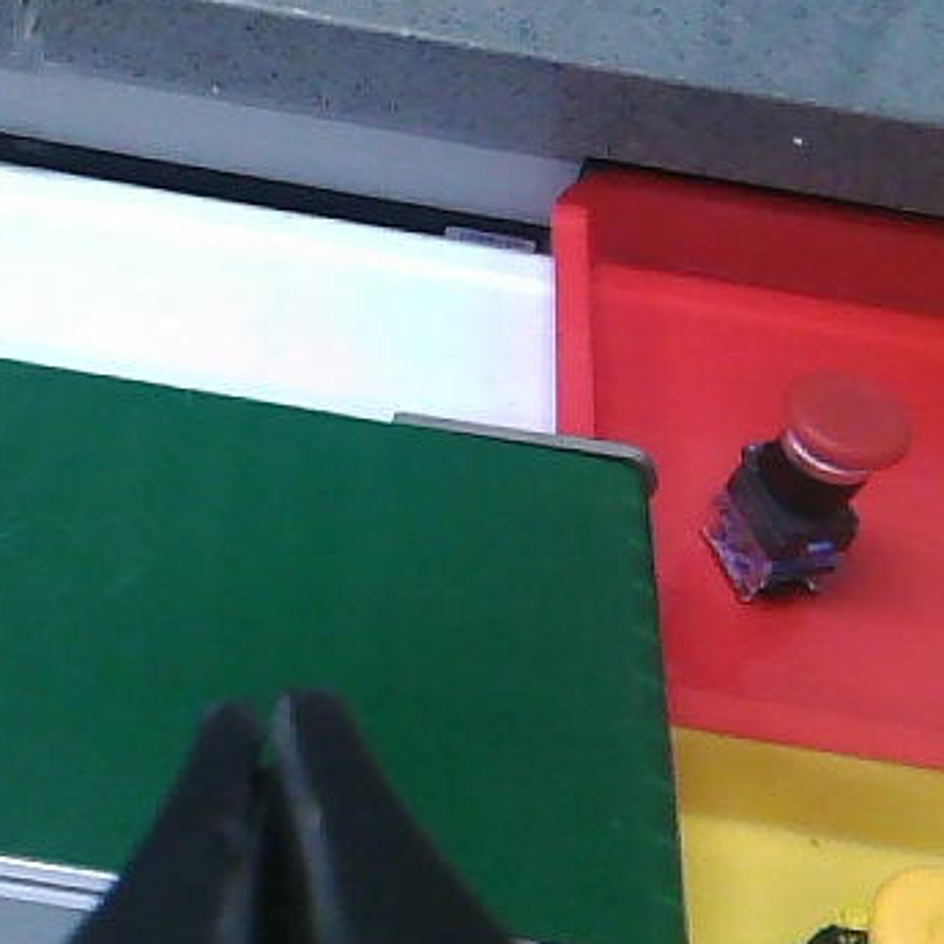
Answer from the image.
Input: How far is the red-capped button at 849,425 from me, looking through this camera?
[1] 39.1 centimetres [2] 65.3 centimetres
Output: 1
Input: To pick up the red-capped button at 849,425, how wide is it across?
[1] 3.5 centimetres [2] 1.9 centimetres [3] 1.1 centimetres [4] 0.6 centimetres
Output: 1
